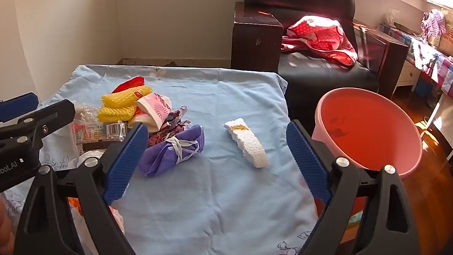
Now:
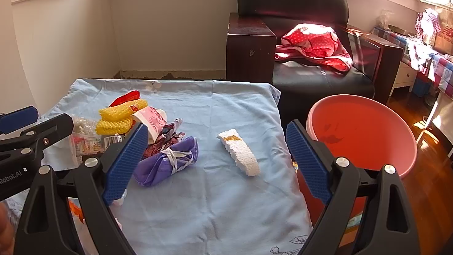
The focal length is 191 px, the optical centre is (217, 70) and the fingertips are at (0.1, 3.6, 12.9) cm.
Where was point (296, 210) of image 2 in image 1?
[304, 204]
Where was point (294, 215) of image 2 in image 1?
[302, 209]
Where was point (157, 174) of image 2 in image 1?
[161, 163]
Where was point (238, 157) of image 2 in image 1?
[246, 147]
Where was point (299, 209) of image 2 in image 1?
[307, 203]
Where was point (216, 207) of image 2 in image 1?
[222, 200]
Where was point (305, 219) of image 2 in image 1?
[313, 213]
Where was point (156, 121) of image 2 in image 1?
[160, 109]
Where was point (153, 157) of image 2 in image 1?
[157, 146]
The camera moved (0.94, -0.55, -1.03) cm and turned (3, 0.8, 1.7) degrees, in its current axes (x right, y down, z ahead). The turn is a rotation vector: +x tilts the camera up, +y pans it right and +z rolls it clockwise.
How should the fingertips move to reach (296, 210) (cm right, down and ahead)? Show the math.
Same point in image 1: (304, 204)
Lens distortion: too large to triangulate
Estimated depth ≈ 16.1 cm
Right of the camera ≈ 9.1 cm
Down from the camera ≈ 16.2 cm
From the fingertips = (right, down, depth) - fingertips = (9.1, 16.2, 16.1) - (0.1, 3.6, 12.9) = (9.0, 12.6, 3.2) cm
Between the fingers? no
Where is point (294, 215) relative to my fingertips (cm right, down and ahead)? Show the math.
Same point in image 1: (302, 209)
Lens distortion: too large to triangulate
Estimated depth ≈ 15.5 cm
Right of the camera ≈ 8.8 cm
Down from the camera ≈ 16.4 cm
From the fingertips = (right, down, depth) - fingertips = (8.8, 16.4, 15.5) - (0.1, 3.6, 12.9) = (8.7, 12.8, 2.6) cm
Between the fingers? no
